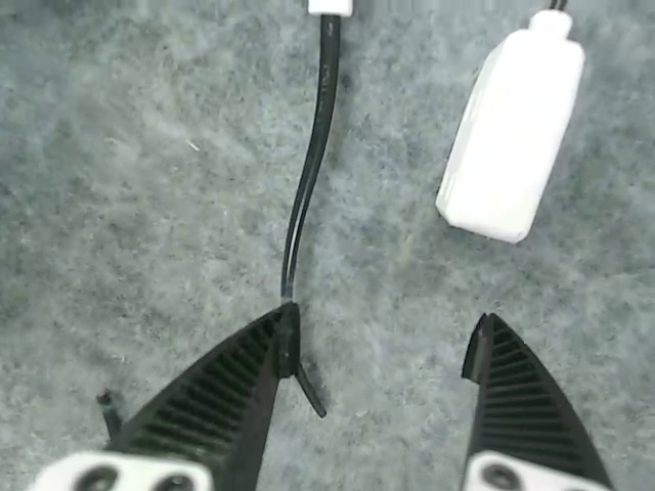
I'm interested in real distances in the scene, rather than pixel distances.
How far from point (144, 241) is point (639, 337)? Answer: 7 inches
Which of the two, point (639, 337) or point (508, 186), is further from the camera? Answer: Point (639, 337)
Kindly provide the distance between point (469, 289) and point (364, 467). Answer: 3 inches
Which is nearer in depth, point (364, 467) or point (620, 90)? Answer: Point (620, 90)
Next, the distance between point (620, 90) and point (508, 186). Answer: 2 inches
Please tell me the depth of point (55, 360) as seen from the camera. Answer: 6 inches
